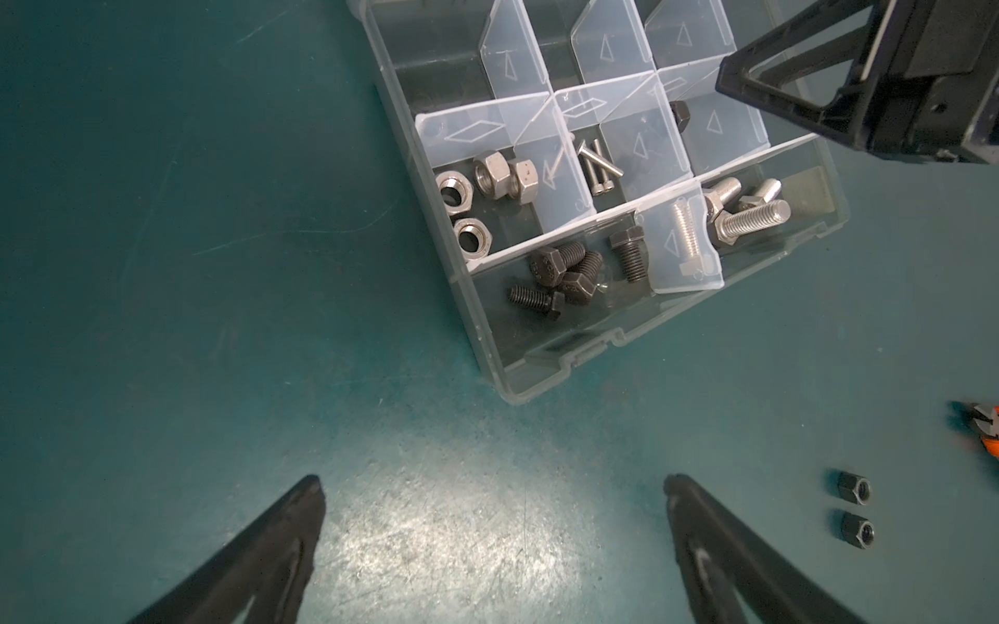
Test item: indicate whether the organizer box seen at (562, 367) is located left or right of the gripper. right
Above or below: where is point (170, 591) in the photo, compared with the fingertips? below
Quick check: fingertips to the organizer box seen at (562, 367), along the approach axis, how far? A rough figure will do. 3 inches
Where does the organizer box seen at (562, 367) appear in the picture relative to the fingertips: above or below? above
